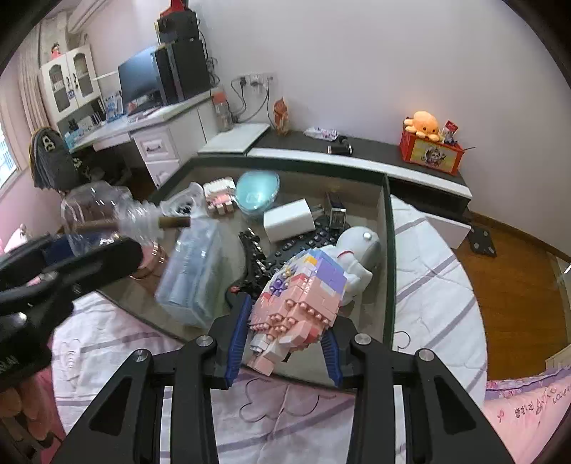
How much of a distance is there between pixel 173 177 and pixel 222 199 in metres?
0.083

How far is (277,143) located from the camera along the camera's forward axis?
1.109 meters

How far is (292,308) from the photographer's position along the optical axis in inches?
3.29

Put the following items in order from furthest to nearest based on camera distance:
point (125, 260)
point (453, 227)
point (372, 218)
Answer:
point (453, 227), point (372, 218), point (125, 260)

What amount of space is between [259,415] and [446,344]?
0.180 meters

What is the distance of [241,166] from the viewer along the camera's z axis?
28.8 cm

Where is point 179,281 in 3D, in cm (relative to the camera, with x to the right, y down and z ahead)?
(-7.9, 2.8, 15.6)

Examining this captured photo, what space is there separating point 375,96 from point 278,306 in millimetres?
1274

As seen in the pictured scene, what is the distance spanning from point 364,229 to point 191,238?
0.150 metres

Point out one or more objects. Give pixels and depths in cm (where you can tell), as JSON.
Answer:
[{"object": "white figurine", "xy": [356, 250], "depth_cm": 17.1}, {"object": "clear plastic case", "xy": [194, 274]}, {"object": "white adapter", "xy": [289, 216], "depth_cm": 21.8}, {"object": "remote control", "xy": [285, 250], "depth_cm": 21.8}]

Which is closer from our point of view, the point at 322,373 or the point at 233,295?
the point at 322,373

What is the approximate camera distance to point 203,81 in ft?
3.201

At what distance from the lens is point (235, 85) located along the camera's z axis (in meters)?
1.074

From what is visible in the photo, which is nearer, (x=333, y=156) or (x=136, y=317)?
(x=136, y=317)

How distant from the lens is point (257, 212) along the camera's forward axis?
0.246 meters

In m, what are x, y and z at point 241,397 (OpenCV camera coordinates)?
(-0.033, 0.125, 0.147)

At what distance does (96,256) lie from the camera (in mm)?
70

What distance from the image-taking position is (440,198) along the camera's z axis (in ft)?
2.807
